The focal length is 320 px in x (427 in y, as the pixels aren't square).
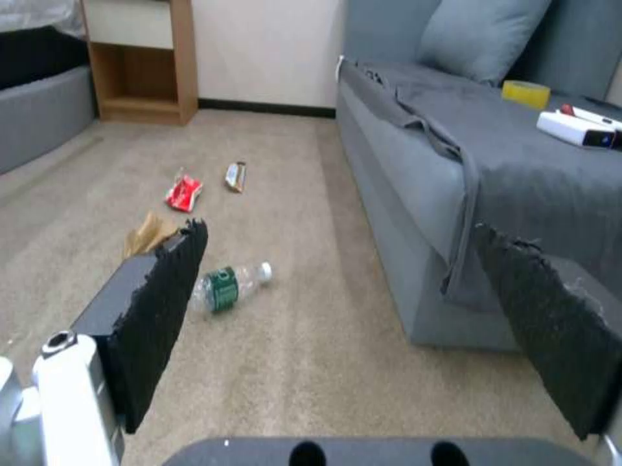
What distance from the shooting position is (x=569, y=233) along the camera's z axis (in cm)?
49.0

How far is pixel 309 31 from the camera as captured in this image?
177.0 cm

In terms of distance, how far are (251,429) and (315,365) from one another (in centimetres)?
15.2

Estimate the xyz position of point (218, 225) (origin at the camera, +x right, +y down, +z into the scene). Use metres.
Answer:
(-0.277, -0.018, 0.930)

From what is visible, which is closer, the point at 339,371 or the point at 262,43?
the point at 339,371

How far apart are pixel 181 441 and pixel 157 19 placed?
1437mm

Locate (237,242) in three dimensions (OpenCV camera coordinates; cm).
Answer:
(-20.7, 1.8, 87.8)

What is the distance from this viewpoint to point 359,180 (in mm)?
1134

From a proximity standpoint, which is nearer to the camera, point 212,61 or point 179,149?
point 179,149

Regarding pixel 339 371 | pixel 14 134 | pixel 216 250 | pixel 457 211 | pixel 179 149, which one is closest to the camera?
pixel 457 211

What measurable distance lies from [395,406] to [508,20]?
1066 mm

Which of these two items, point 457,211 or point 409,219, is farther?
point 409,219

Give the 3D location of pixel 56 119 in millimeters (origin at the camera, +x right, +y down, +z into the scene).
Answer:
(-1009, -339, 1233)

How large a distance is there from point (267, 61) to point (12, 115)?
3.797 ft

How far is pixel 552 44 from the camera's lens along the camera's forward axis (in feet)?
3.531

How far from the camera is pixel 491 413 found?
55.8 cm

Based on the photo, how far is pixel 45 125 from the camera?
1.180 metres

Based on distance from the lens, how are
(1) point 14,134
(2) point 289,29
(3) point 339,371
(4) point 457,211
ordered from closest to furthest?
1. (4) point 457,211
2. (3) point 339,371
3. (1) point 14,134
4. (2) point 289,29

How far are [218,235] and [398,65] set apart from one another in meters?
0.911

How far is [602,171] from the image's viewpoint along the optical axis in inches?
19.99

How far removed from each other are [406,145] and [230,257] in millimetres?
478

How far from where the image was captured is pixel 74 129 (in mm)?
1339

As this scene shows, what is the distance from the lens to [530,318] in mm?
94
